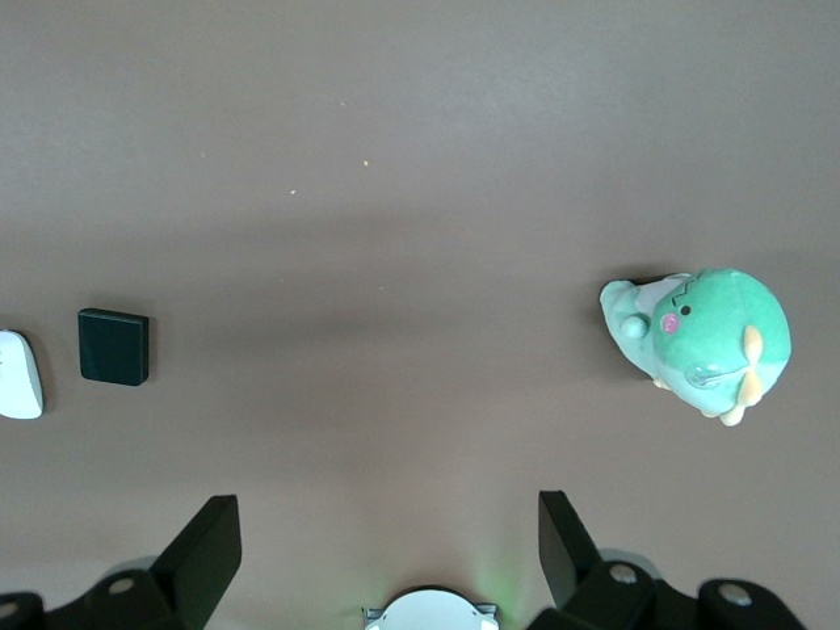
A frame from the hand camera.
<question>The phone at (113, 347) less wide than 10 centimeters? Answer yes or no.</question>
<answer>Yes</answer>
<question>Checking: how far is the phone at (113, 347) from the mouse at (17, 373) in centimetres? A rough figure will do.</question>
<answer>13 centimeters</answer>
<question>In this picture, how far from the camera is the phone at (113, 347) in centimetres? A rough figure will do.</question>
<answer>58 centimeters</answer>
